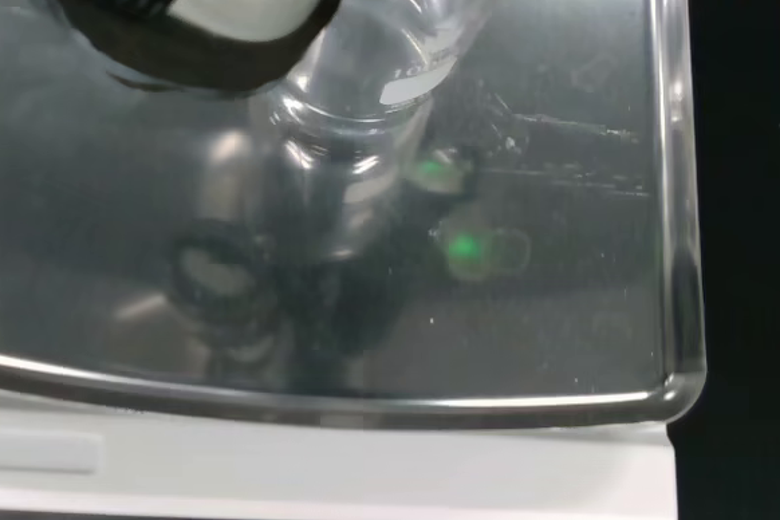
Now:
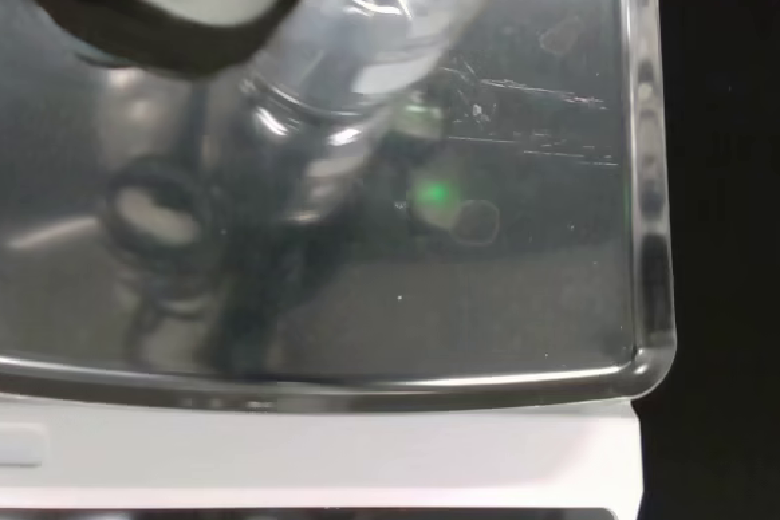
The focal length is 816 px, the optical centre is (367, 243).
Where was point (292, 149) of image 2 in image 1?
[328, 178]
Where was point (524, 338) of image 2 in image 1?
[554, 363]
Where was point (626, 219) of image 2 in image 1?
[657, 249]
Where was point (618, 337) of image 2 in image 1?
[648, 363]
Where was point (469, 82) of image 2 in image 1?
[503, 117]
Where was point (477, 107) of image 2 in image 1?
[510, 140]
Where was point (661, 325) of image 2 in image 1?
[691, 352]
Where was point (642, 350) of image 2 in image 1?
[672, 376]
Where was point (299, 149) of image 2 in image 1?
[334, 176]
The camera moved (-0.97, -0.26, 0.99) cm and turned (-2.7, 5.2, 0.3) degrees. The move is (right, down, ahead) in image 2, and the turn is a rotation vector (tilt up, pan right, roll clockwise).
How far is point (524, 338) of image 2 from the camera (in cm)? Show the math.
In image 1: (554, 363)
Lens distortion: small
Corrected for the turn = (554, 363) rotated by (2.7, -5.2, -0.3) degrees = (477, 322)
Disparity in x = 477 - 524 = -47 px
Pixels from centre = 477 - 367 = 110 px
Depth = (focal length * move right - pixels from centre * move ahead) / disparity = (816 * (-0.97) - 110 * 0.99) / (-47) = (-791.52 - 108.9) / (-47) = -900.42 / (-47) = 19.2 cm
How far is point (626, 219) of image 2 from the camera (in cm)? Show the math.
In image 1: (657, 249)
Lens distortion: small
Corrected for the turn = (657, 249) rotated by (2.7, -5.2, -0.3) degrees = (576, 210)
Disparity in x = 576 - 626 = -50 px
Pixels from centre = 576 - 367 = 209 px
Depth = (focal length * move right - pixels from centre * move ahead) / disparity = (816 * (-0.97) - 209 * 0.99) / (-50) = (-791.52 - 206.91) / (-50) = -998.43 / (-50) = 20.0 cm
